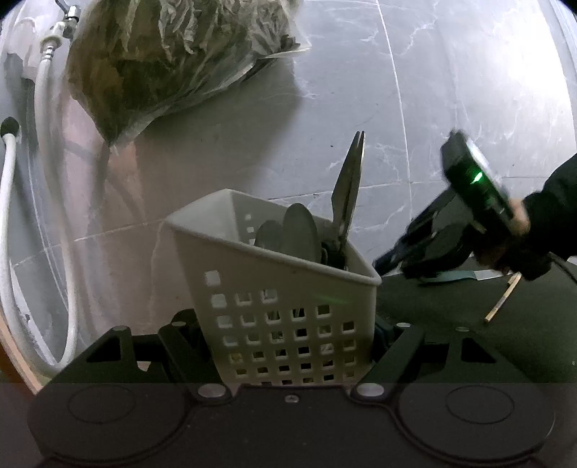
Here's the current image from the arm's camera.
Judge whether point (x=306, y=203) lies more than 200 millimetres away from the camera. Reply YES or NO.
=> YES
From the camera, how far is the grey marble-tiled wall at (x=451, y=90) (millimeters)?
=> 339 millimetres
Calculate the distance from the thin wooden stick at (x=503, y=297) to point (x=449, y=52). Report lengths in millimeters.
=> 404 millimetres
How far apart are the dark counter at (x=451, y=306) and point (x=306, y=203) in real space, point to point (millimeters)?
=> 237 millimetres
From the camera's point of view, is the dark counter at (x=451, y=306) more than 220 millimetres away? Reply YES or NO.
=> YES
Which is at less depth: point (x=147, y=47) or the thin wooden stick at (x=503, y=297)?
=> Point (x=147, y=47)
